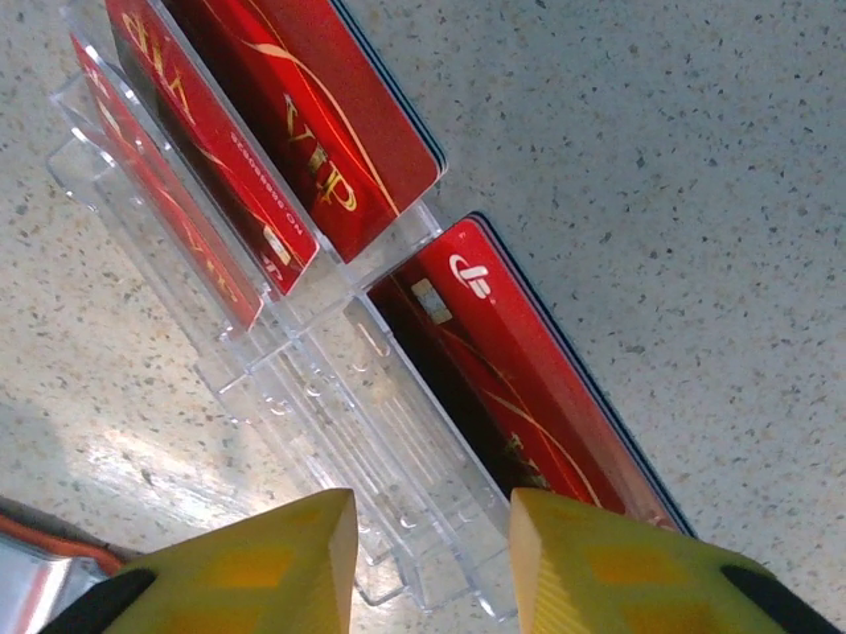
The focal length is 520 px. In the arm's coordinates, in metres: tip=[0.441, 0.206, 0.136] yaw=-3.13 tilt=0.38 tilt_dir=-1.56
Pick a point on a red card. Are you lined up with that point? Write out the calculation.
Red card: pixel (529, 383)
Spot straight below the gripper: (431, 385)
Gap right in the picture: about 0.020 m
Gap up in the picture: about 0.021 m
Picture right, in the arm's axes = (cos(yaw), sin(yaw)) = (cos(-3.13), sin(-3.13)) = (-1.000, -0.012)
Picture up, in the arm's axes = (-sin(yaw), cos(yaw)) = (0.012, -1.000)
Move = gap right * picture right + gap up * picture up = 0.020 * (-1.000, -0.012) + 0.021 * (0.012, -1.000) = (-0.020, -0.021) m
Goal = tip + move = (0.441, 0.206) + (-0.020, -0.021) = (0.421, 0.185) m
Length of the move = sqrt((-0.020)^2 + (-0.021)^2) = 0.029 m
Lined up (within 0.02 m)? 0.029 >= 0.02, so no
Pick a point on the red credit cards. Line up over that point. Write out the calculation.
Red credit cards: pixel (298, 119)
Spot straight below the gripper: (431, 385)
Gap right in the picture: about -0.030 m
Gap up in the picture: about 0.079 m
Picture right, in the arm's axes = (cos(yaw), sin(yaw)) = (cos(-3.13), sin(-3.13)) = (-1.000, -0.012)
Picture up, in the arm's axes = (-sin(yaw), cos(yaw)) = (0.012, -1.000)
Move = gap right * picture right + gap up * picture up = -0.030 * (-1.000, -0.012) + 0.079 * (0.012, -1.000) = (0.031, -0.079) m
Goal = tip + move = (0.441, 0.206) + (0.031, -0.079) = (0.472, 0.127) m
Length of the move = sqrt(0.031^2 + (-0.079)^2) = 0.085 m
Lined up before moving (within 0.02 m)? 0.085 >= 0.02, so no
